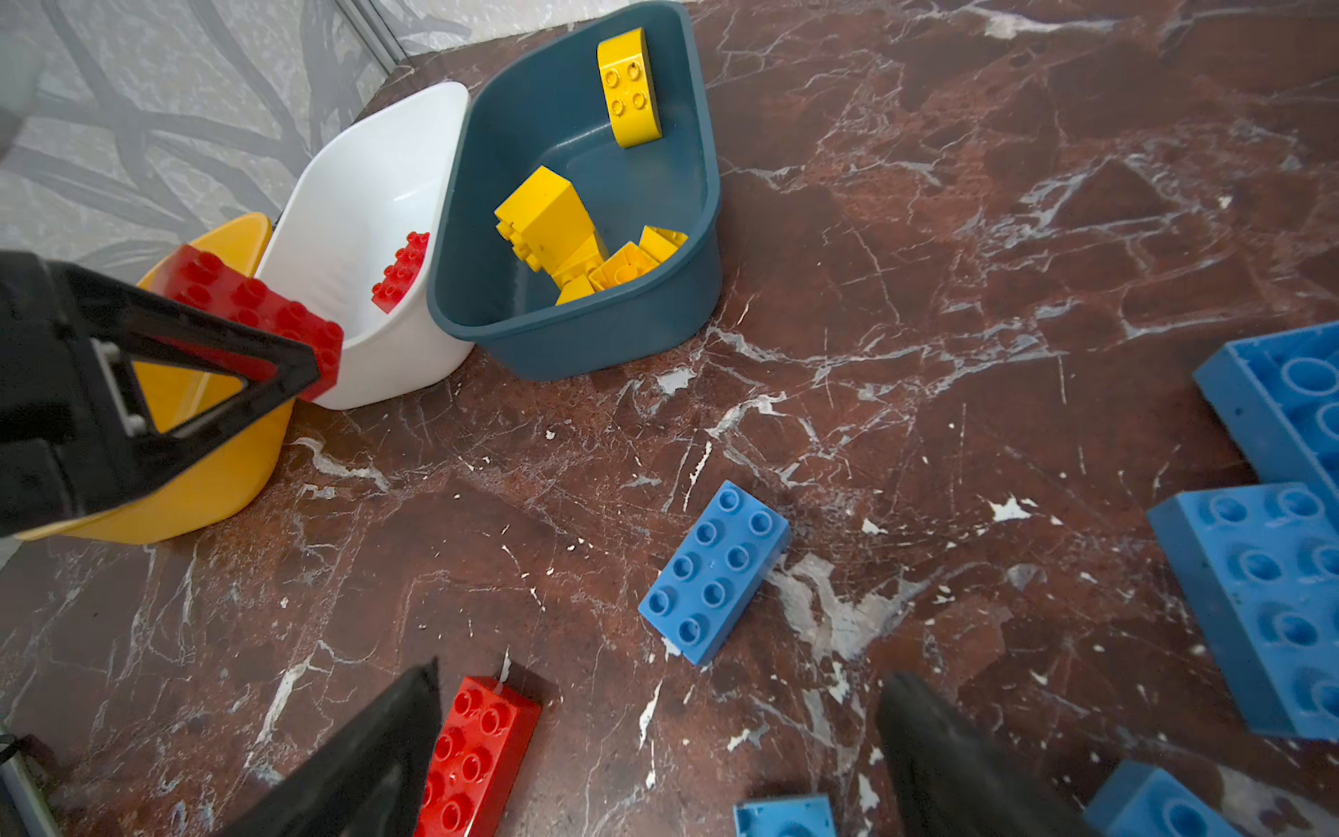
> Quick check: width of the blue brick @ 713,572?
3.4 cm
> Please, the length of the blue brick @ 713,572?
6.4 cm
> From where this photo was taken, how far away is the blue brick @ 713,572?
19.1 cm
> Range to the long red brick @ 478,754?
18.8 cm
